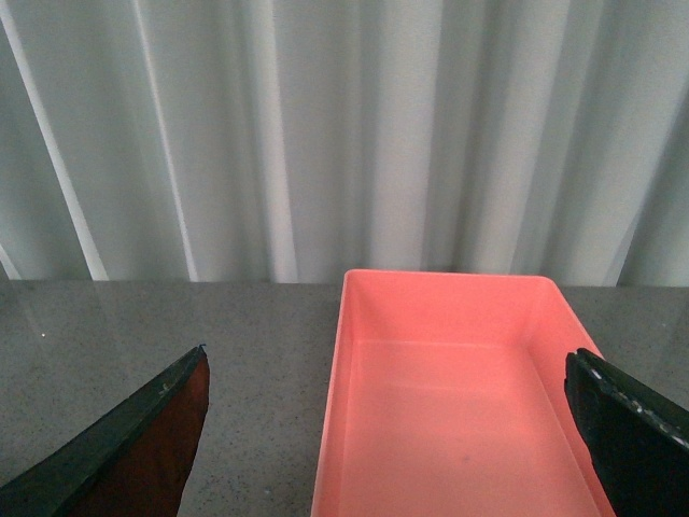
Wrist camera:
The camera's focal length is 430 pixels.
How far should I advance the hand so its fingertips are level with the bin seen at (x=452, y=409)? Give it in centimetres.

About 24 centimetres.

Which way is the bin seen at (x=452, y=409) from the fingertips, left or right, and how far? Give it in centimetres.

Right 11 centimetres.

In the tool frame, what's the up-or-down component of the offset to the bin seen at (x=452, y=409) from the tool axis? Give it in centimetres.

Down 29 centimetres.

